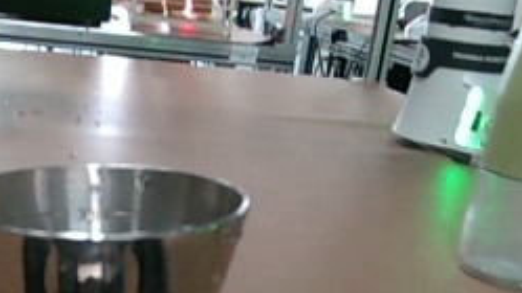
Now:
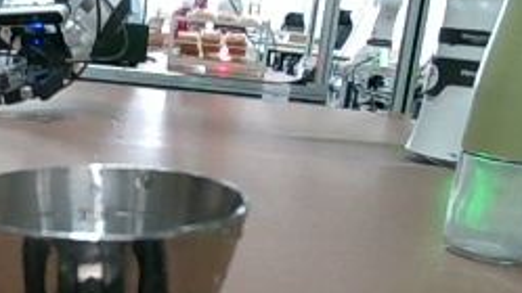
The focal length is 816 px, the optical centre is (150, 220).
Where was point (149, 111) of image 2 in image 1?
[120, 84]
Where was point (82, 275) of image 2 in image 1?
moved
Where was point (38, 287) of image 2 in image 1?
on the gripper
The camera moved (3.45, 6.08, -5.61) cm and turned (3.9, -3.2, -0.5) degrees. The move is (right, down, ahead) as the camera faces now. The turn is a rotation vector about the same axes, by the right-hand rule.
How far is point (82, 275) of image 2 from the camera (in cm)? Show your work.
Match in image 1: it moved, so can't triangulate
Estimated depth ≈ 10.6 cm
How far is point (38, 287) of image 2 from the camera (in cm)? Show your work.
Match in image 1: it moves with the camera, so can't triangulate
Estimated depth ≈ 10.7 cm
